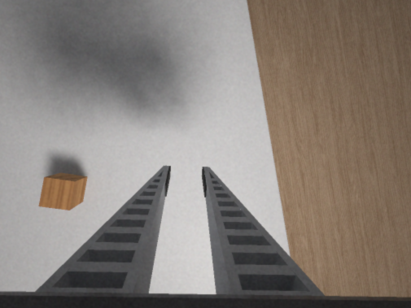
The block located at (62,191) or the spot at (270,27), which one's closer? The block located at (62,191).
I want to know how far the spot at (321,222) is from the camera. Around 1.165m.
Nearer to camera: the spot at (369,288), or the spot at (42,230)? The spot at (42,230).
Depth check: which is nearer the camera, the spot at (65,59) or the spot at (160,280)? The spot at (65,59).
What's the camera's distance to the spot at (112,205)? Around 0.214m.
